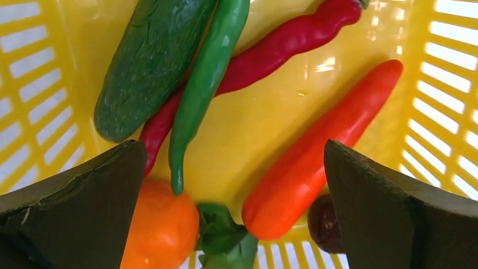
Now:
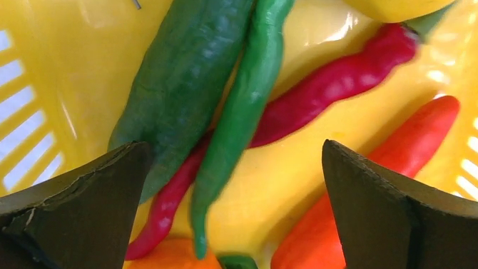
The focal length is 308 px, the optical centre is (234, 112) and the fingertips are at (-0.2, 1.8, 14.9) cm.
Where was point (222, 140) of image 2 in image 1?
[198, 77]
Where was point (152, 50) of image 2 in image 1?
out of view
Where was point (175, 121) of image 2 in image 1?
[159, 53]
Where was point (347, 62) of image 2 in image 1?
[302, 20]
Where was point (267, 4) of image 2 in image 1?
out of view
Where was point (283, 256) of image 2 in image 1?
[252, 201]
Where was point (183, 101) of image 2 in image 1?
[168, 40]
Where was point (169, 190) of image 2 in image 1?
[153, 127]
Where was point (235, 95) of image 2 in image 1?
[210, 37]
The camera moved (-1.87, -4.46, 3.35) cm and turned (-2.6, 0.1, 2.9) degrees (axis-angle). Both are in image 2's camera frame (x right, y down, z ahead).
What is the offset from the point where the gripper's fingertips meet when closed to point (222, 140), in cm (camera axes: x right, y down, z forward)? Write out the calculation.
In image 1: (198, 77)
Lens distortion: small
Corrected for the turn = (198, 77) rotated by (2.6, -0.1, -2.9) degrees = (195, 65)
Shift in y = 65 - 140 = -75 px
Pixels from centre = 65 - 112 = -47 px
Depth = (focal length * move down - pixels from centre * move ahead) / shift = (308 * (-4.46) - (-47) * 3.35) / (-75) = (-1373.68 - (-157.45)) / (-75) = -1216.23 / (-75) = 16.2 cm
Right of the camera = (x - centre x) * depth / focal length = (222 - 234) * 16.2 / 308 = -0.6 cm
Down from the camera = (y - centre y) * depth / focal length = (140 - 112) * 16.2 / 308 = 1.5 cm
From the fingertips = (right, down, depth) - fingertips = (-0.6, 1.5, 16.2) - (-0.2, 1.8, 14.9) = (-0.4, -0.3, 1.3) cm
Between the fingers? maybe
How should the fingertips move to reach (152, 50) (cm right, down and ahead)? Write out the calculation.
In image 1: out of view, so can't triangulate
Estimated depth ~ 14.8 cm
Right of the camera = (x - centre x) * depth / focal length = (152 - 234) * 14.8 / 308 = -3.9 cm
Down from the camera = (y - centre y) * depth / focal length = (50 - 112) * 14.8 / 308 = -3.0 cm
From the fingertips = (right, down, depth) - fingertips = (-3.9, -3.0, 14.8) - (-0.2, 1.8, 14.9) = (-3.7, -4.8, -0.1) cm
Between the fingers? no
